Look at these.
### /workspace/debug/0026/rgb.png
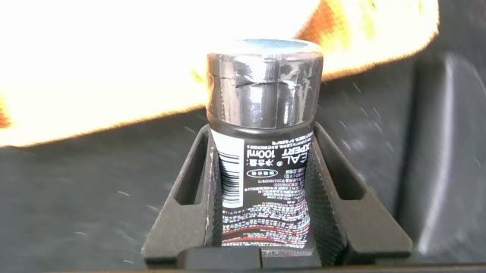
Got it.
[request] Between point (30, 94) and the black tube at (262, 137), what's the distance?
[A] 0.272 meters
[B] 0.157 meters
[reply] A
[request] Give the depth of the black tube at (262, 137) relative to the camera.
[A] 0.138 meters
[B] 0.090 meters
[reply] B
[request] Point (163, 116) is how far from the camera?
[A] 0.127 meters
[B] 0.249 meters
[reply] B
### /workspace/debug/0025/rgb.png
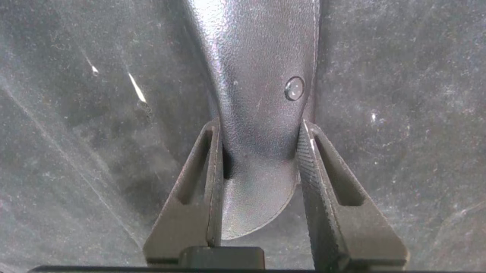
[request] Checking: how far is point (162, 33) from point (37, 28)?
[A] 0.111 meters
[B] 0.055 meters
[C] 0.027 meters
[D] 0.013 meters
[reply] B
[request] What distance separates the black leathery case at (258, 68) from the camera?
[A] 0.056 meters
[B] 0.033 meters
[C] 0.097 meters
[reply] C
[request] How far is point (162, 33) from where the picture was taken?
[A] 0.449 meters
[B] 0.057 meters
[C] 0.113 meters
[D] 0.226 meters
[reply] C
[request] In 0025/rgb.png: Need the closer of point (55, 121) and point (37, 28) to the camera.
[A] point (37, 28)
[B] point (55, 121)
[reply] A
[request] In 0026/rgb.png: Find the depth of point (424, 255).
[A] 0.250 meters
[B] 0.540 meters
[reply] A
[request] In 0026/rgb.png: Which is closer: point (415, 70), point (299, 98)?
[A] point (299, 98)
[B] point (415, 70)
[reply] A
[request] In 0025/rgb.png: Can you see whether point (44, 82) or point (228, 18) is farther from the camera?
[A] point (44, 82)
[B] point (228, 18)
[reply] A
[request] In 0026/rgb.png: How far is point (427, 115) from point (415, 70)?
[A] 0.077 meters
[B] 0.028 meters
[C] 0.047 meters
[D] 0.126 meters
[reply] C
